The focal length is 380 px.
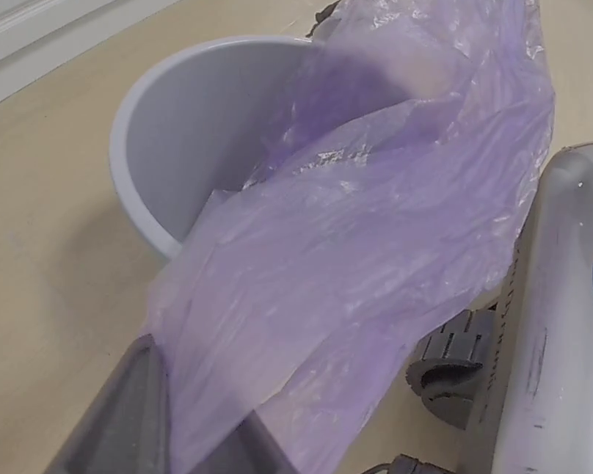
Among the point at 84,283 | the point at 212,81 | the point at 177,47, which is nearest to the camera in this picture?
the point at 212,81

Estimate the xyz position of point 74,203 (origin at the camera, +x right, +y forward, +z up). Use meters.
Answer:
(-0.281, 0.432, 0.034)

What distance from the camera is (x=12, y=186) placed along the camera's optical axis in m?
0.419

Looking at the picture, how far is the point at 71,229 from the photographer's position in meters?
0.414

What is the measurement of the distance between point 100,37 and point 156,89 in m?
0.520

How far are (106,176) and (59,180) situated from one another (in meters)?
0.068

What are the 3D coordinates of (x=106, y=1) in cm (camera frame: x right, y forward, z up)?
(-32.7, 54.3, 42.7)

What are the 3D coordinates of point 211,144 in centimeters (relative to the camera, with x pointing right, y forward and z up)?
(-7.6, 33.7, 8.3)

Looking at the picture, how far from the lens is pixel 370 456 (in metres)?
0.371

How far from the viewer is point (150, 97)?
0.782 feet

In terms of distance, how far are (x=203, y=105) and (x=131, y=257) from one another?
214 millimetres

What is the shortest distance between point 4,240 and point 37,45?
35.6cm

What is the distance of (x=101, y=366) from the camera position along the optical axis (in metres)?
0.352

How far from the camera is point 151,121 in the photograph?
24.6 cm

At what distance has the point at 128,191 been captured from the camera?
7.36 inches

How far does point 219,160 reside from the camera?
357mm

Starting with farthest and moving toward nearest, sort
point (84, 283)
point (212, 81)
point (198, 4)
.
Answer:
1. point (198, 4)
2. point (84, 283)
3. point (212, 81)

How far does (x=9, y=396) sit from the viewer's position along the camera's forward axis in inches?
12.12

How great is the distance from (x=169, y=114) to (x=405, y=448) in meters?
0.386

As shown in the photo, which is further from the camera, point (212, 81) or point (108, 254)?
point (108, 254)

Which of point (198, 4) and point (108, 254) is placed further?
point (198, 4)

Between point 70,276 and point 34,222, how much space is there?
0.097 metres

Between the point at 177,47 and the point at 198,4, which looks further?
the point at 198,4
